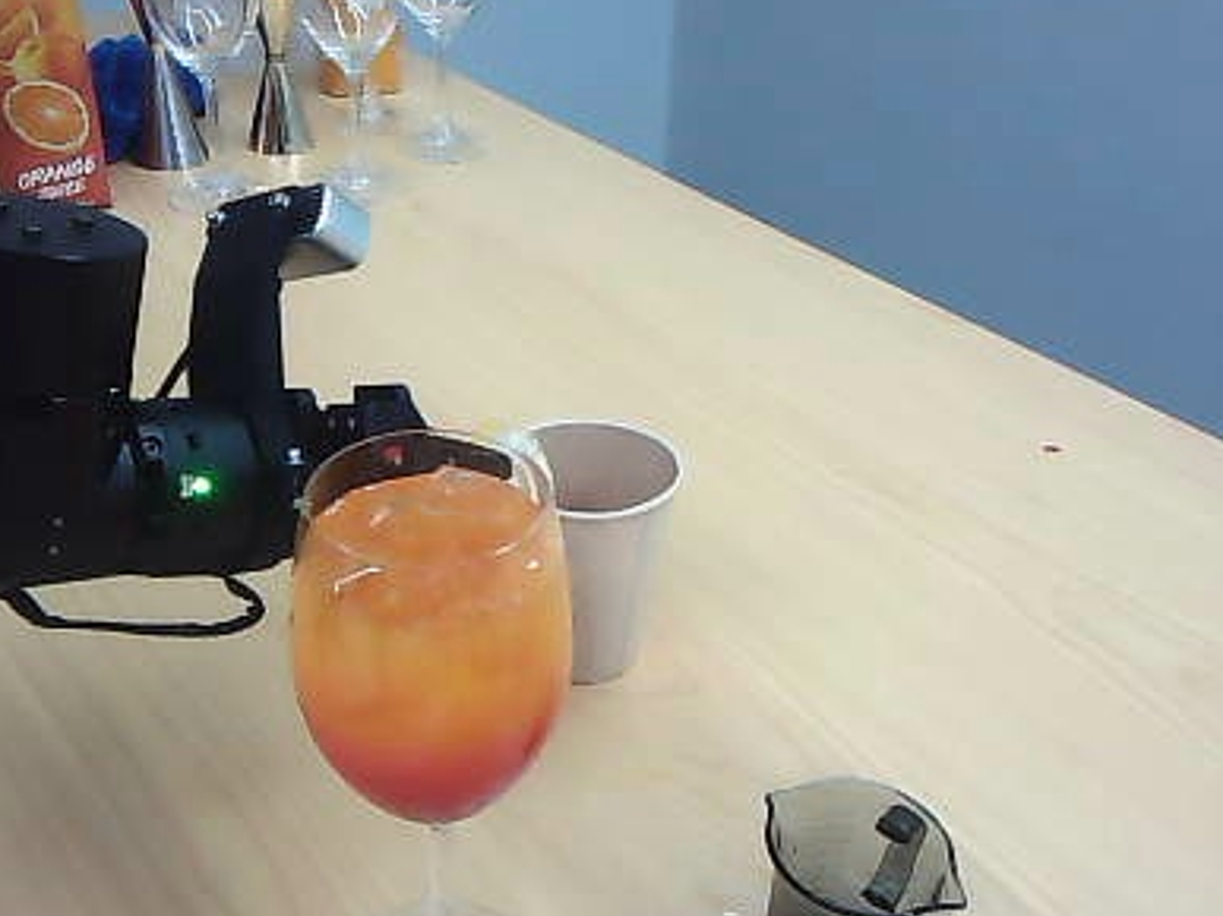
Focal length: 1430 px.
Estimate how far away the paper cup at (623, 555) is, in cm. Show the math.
Actual span ≈ 9.1 cm
Opposite edges: (599, 422), (638, 633)
Span in pixels = √((638 − 599)² + (633 − 422)²) = 215 px
Distance from the camera = focal length × actual span / span in pixels = 1430 × 9.1 / 215 = 60.5 cm
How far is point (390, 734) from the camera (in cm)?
36.5
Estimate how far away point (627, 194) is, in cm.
107.7
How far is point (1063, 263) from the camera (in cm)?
190.7
